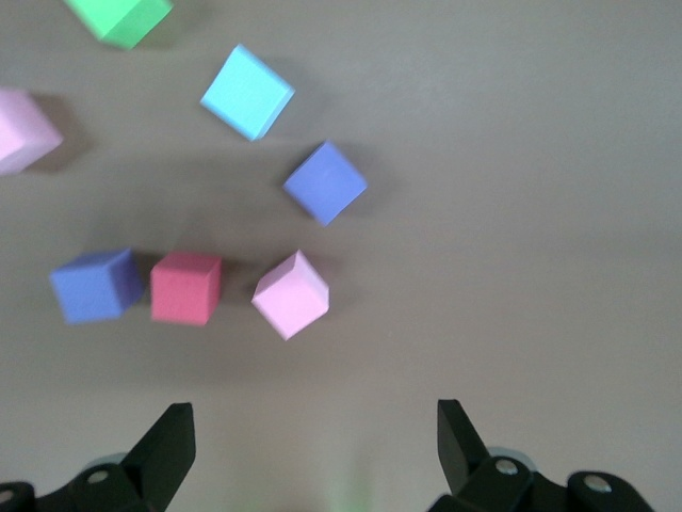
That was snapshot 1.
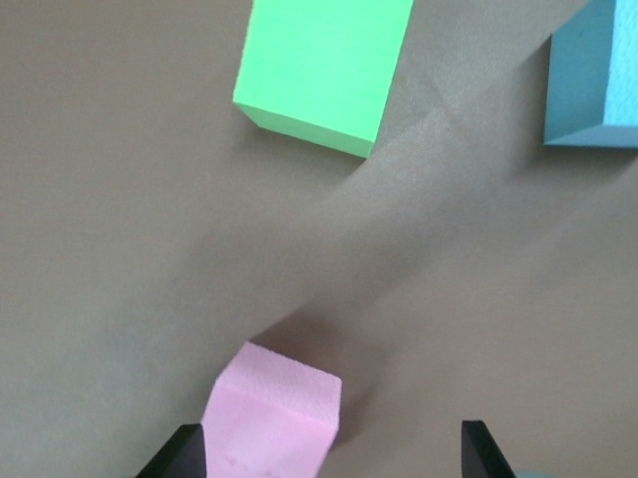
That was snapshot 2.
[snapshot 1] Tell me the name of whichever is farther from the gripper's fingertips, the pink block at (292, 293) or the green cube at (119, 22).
green cube
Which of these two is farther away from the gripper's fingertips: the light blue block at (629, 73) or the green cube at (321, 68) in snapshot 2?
light blue block
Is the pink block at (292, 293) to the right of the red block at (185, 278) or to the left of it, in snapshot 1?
right
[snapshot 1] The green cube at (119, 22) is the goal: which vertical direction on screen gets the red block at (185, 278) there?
up
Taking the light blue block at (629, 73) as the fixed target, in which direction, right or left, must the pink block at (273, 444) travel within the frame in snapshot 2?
right
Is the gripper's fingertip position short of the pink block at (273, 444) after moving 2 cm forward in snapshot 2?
yes
